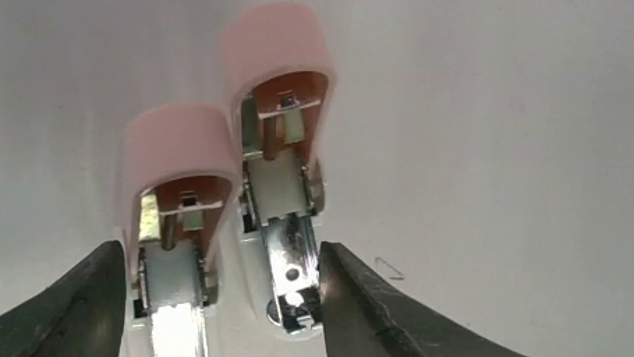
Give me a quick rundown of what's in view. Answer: Two pink and silver items that look like small staplers lie next to each other on a plain whitish surface. Black gripper fingers reach in from the bottom, and there's a small dark mark on the surface to the right.
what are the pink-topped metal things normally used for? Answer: They look like staplers, which are used to fasten sheets of paper together.
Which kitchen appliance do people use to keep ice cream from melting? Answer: A freezer
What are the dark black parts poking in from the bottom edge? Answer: They're the fingers of the gripper.
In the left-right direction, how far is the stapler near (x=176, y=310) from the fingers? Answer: left by 13 millimetres
